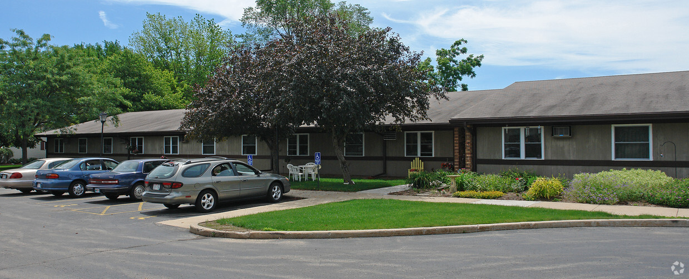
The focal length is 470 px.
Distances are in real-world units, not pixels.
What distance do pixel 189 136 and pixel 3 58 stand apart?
1711 cm

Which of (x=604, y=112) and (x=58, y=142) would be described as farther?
(x=58, y=142)

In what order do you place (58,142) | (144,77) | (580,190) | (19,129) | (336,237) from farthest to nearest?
1. (144,77)
2. (58,142)
3. (19,129)
4. (580,190)
5. (336,237)

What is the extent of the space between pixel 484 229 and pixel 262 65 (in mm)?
12725

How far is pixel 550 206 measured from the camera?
12.1 metres

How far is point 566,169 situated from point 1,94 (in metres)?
32.7

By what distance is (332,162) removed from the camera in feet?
82.0

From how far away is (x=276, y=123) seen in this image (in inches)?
727

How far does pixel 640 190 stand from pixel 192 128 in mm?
19931

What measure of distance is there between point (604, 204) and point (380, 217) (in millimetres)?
6206

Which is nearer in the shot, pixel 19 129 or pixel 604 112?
pixel 604 112

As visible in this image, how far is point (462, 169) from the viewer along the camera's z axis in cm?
1791

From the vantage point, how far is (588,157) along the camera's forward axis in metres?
16.2

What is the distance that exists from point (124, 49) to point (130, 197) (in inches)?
1738

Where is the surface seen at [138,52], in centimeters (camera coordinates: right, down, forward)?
(-2679, -1137, 6109)

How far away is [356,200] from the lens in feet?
45.6

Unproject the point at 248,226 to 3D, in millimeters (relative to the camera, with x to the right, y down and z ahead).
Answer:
(-1985, 1801, 9680)

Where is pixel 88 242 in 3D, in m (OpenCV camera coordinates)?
(-4.75, 1.90, 8.69)

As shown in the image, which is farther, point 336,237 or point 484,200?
point 484,200

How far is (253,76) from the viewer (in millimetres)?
19938

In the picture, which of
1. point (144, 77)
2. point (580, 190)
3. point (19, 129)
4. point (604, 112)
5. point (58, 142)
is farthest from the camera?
point (144, 77)

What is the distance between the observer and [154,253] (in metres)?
7.71

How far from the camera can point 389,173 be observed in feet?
75.5
